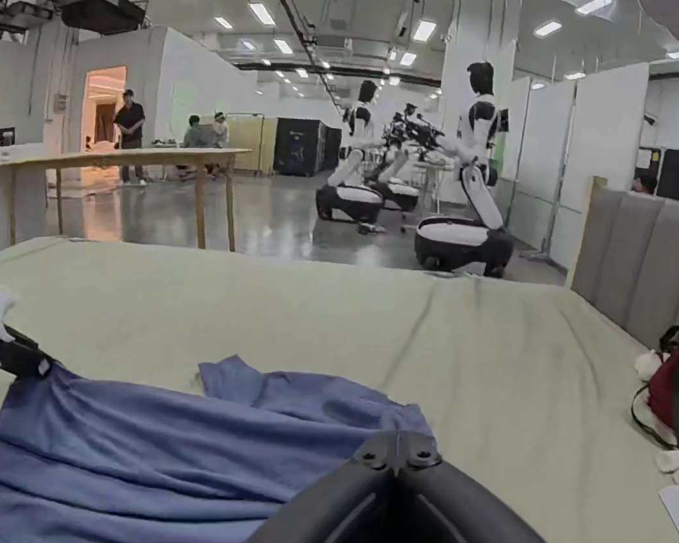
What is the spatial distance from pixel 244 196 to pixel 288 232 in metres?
2.240

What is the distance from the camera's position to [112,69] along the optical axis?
19.285 ft

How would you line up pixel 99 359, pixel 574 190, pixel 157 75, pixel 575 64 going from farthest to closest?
pixel 575 64 → pixel 157 75 → pixel 574 190 → pixel 99 359

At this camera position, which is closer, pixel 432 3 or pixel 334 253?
pixel 334 253

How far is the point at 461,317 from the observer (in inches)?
30.30

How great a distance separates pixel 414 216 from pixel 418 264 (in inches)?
74.64

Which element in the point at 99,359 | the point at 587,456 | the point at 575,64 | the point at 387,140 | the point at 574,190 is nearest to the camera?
the point at 587,456

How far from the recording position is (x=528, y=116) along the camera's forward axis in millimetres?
3525

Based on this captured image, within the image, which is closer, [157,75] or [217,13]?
[157,75]

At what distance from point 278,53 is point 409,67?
307.6 cm

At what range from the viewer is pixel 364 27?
7.564 m

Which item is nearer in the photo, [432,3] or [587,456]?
[587,456]

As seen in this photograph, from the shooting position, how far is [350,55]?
25.342 feet

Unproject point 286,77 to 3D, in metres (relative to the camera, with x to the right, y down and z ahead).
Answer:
(-1.365, -4.455, 7.763)

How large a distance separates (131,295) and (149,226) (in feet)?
10.446

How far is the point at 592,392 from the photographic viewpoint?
48.7 centimetres

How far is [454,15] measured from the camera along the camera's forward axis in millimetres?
4899

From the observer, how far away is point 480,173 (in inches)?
92.59

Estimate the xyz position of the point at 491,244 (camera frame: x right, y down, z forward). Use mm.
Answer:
(1023, -188, 2333)

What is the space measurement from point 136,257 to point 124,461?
2.690 ft

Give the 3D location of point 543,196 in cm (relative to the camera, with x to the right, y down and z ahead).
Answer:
(196.7, -75.2, 314.7)

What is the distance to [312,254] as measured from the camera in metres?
2.812

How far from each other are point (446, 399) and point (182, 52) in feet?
26.483
